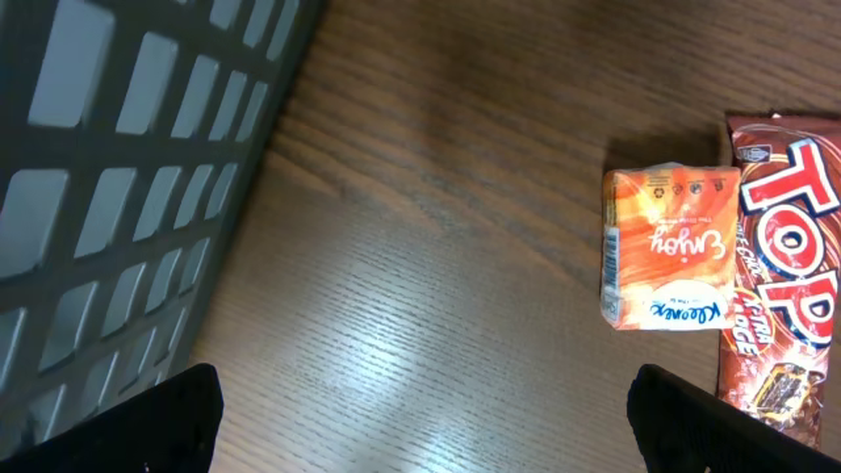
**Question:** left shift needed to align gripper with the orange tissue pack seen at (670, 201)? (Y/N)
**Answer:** N

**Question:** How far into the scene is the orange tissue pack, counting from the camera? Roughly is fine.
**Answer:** 189 millimeters

